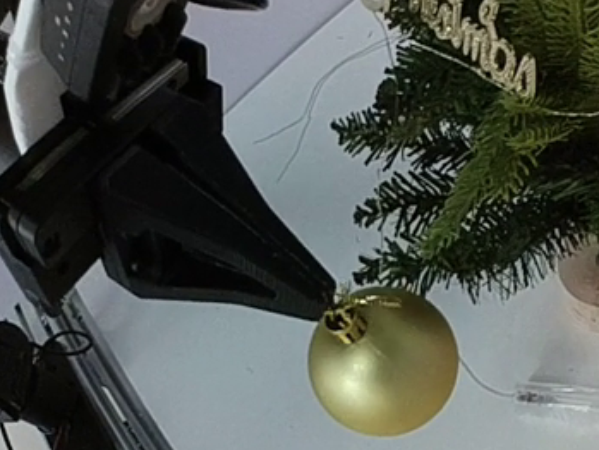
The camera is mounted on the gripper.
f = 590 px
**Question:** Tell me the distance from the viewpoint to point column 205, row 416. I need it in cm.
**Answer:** 54.0

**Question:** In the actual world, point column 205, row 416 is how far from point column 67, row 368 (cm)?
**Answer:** 19.9

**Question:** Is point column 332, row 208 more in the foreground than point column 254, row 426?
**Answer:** no

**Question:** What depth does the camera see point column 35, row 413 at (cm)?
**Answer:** 56.4

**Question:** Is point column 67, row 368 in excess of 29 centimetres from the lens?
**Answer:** yes

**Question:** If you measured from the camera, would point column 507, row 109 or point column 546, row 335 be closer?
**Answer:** point column 507, row 109

